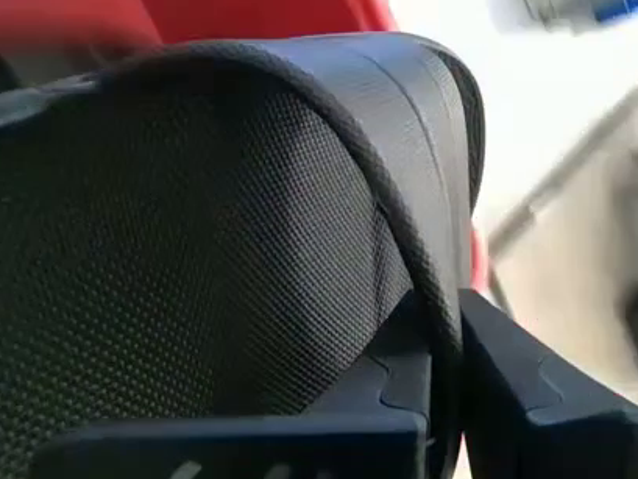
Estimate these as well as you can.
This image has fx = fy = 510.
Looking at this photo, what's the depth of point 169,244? Maybe 11.9 centimetres.
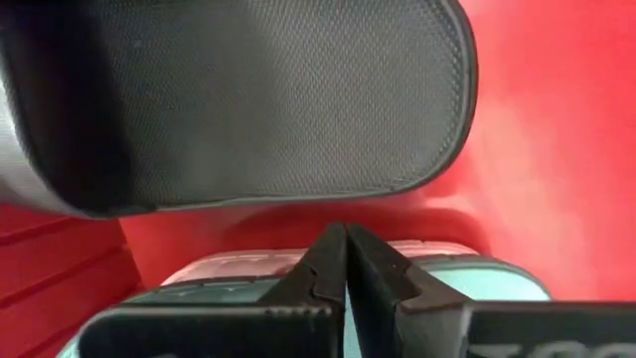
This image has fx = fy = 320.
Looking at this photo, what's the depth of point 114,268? Maybe 23.6 centimetres.
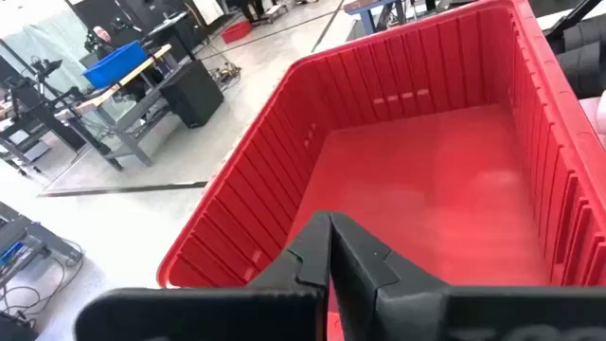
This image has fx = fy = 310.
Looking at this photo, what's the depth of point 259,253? Maybe 50.6 centimetres.
